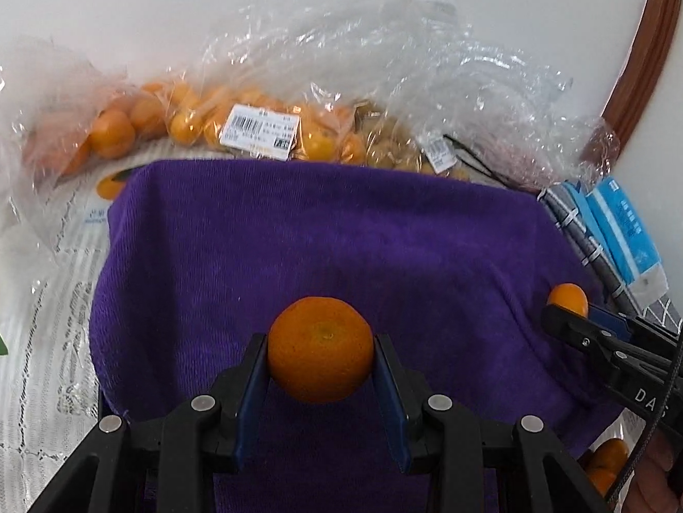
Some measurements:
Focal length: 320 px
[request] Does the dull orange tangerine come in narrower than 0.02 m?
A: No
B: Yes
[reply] A
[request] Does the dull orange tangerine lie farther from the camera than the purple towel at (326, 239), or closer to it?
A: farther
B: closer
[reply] B
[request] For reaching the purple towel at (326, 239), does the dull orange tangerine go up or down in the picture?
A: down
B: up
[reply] B
